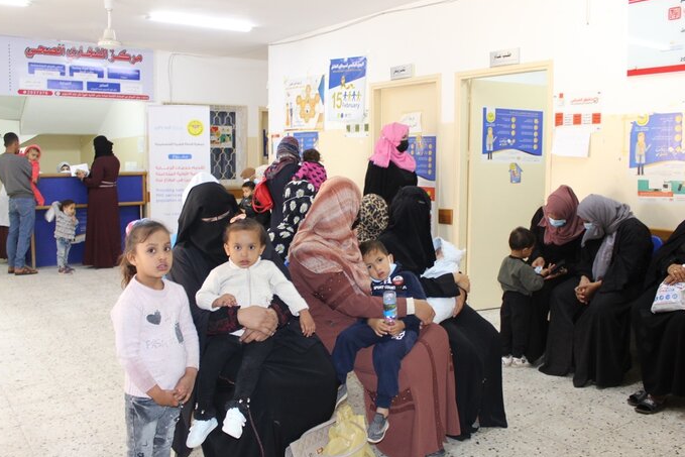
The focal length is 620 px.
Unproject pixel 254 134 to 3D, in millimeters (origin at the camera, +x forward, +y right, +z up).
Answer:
(9578, -1355, 1449)

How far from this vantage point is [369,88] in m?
6.40

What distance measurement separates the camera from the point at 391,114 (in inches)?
247

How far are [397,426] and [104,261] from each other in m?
6.02

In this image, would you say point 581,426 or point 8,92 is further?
point 8,92

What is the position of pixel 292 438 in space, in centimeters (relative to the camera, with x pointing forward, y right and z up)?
(247, -20, -83)

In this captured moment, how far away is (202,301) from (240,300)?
0.16 meters

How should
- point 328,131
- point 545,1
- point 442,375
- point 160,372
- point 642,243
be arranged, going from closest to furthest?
point 160,372 < point 442,375 < point 642,243 < point 545,1 < point 328,131

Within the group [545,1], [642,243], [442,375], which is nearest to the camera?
[442,375]

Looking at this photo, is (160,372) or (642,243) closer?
(160,372)

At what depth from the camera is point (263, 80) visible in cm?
950

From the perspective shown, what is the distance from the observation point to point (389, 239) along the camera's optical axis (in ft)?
10.4

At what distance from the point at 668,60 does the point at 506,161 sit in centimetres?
184

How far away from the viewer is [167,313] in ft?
7.30

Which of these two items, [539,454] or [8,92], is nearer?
[539,454]

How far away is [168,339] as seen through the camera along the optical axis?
2.21 m

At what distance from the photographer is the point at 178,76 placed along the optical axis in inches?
347

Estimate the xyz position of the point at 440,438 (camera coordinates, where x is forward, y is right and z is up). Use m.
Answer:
(2.85, 0.45, -0.96)

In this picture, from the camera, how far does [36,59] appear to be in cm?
794

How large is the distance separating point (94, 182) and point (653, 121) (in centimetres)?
630

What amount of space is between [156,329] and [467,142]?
3875 millimetres

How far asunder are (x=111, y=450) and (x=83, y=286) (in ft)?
13.6

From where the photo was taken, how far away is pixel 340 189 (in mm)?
2866
